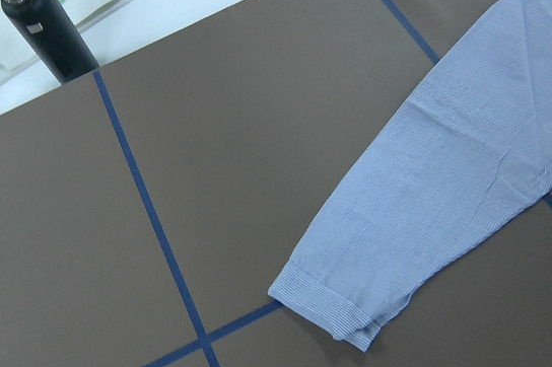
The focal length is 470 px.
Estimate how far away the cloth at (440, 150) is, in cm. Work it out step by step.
Actual span ≈ 17.3 cm
Edge pixels: (397, 112), (513, 215)
Span in the image = √((513 - 397)² + (215 - 112)²) = 155 px
Depth = focal length × actual span / span in the image = 470 × 17.3 / 155 = 52.5 cm
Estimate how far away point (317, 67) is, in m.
0.625
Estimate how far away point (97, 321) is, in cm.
53.1
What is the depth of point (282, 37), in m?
0.653
